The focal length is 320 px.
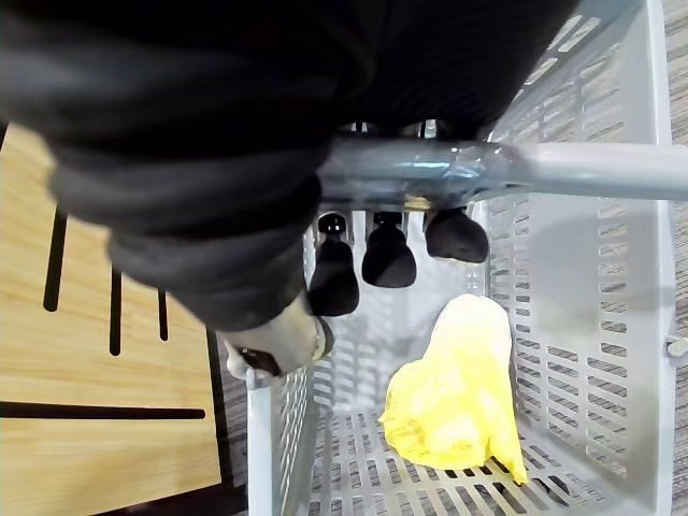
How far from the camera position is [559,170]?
8.8 centimetres

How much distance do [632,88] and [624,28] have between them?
0.04 meters

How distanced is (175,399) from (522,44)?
0.53 metres

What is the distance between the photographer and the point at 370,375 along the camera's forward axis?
33.3 centimetres

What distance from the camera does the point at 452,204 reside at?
0.316 ft

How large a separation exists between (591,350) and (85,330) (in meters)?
0.49

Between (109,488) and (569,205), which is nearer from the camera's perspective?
(569,205)

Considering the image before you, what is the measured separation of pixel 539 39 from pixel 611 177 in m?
0.06

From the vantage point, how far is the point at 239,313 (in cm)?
6.7

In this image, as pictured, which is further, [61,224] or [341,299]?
[61,224]

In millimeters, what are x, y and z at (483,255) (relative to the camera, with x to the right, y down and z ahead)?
(51, -5, 114)

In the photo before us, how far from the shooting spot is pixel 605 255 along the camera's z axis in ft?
0.69

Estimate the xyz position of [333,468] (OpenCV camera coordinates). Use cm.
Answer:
(-0.2, 15.7, 25.9)

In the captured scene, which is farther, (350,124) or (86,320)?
(86,320)

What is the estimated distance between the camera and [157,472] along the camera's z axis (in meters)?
0.39

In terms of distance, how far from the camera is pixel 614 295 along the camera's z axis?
8.17 inches

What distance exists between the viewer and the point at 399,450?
10.56 inches
